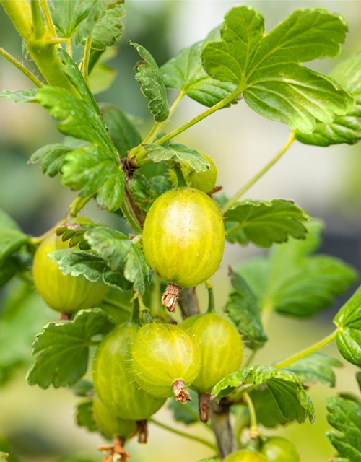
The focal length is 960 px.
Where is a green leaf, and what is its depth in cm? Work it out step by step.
Position in the image: (281, 65)
Edges: (221, 36), (352, 99)
Size in the image = √((352 - 221)² + (99 - 36)²) = 145 px
True size ≈ 3.2 cm
Depth = focal length × true size / size in the image = 960 × 3.2 / 145 = 21.2 cm
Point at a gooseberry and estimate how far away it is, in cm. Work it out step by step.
Position in the image: (62, 284)
Edges: (35, 252), (87, 307)
Size in the image = √((87 - 35)² + (307 - 252)²) = 76 px
True size ≈ 1.9 cm
Depth = focal length × true size / size in the image = 960 × 1.9 / 76 = 24.0 cm
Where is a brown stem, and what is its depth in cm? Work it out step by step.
Position in the image: (222, 427)
Edges: (216, 401), (227, 455)
Size in the image = √((227 - 216)² + (455 - 401)²) = 55 px
True size ≈ 1.4 cm
Depth = focal length × true size / size in the image = 960 × 1.4 / 55 = 24.4 cm
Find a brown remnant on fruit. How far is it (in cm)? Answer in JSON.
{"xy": [170, 297], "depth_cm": 20.8}
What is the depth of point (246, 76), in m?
0.22
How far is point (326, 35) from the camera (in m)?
0.20
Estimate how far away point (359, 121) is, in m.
0.25
